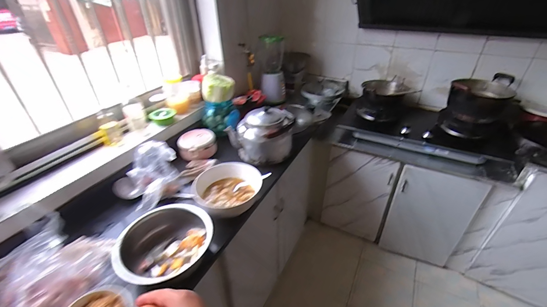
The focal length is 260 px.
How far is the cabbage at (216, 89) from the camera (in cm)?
111.9
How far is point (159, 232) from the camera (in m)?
0.648
